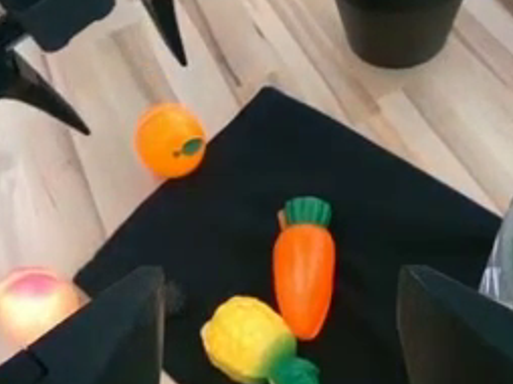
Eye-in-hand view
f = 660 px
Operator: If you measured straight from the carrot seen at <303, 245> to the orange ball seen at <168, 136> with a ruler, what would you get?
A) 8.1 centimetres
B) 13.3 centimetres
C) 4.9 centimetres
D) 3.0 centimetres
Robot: B)
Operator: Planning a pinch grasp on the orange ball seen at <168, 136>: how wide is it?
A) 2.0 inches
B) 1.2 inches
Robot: A)
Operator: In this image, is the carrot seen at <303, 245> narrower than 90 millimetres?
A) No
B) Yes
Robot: B)
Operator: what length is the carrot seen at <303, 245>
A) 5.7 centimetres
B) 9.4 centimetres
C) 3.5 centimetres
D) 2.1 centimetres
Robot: B)
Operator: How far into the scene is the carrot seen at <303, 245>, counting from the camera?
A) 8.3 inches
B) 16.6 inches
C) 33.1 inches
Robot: B)
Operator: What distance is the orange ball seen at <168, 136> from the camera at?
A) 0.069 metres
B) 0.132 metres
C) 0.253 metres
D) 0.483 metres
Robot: D)
